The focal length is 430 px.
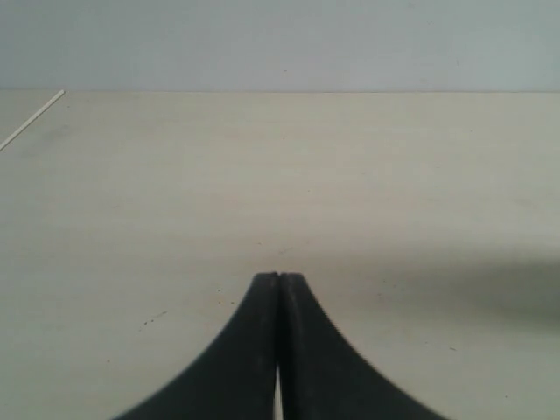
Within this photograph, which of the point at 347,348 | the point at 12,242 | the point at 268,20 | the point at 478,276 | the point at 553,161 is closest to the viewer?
the point at 347,348

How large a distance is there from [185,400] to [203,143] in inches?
19.16

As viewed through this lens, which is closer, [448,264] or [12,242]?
[448,264]

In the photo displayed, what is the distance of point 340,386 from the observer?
6.7 cm

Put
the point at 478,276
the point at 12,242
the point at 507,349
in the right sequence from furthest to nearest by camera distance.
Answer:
the point at 12,242 → the point at 478,276 → the point at 507,349

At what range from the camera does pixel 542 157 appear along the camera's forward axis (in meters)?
0.497

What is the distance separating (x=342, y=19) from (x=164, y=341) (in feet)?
1.567

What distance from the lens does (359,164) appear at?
49.2cm

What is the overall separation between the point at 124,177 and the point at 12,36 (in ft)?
1.090

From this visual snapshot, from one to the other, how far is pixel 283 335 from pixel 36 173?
18.66 inches

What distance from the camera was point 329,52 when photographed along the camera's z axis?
623 millimetres

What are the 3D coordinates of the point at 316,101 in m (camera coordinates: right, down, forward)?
(0.056, -0.132, 0.635)

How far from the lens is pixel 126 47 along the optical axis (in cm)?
62.9

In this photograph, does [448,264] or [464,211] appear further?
[464,211]

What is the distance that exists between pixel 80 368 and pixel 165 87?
46.9 cm

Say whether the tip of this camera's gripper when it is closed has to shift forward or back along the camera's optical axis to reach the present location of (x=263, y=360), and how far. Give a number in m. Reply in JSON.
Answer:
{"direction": "back", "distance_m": 0.044}

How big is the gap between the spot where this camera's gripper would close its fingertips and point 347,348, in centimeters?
4.1

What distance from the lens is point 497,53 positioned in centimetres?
61.4

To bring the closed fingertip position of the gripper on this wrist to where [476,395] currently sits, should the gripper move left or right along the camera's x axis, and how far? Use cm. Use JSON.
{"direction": "right", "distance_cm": 12.2}

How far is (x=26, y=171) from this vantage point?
1.597 ft

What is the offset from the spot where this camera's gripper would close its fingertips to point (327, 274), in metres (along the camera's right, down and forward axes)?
(0.039, 0.037, 0.235)

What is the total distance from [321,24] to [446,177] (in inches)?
11.03

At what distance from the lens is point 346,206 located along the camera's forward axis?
0.429 meters

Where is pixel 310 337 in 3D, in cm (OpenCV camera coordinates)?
(0.6, 2.8, 8.3)

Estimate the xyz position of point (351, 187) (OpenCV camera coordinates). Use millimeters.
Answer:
(77, -3, 454)

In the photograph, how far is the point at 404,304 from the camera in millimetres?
329

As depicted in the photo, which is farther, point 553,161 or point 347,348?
point 553,161
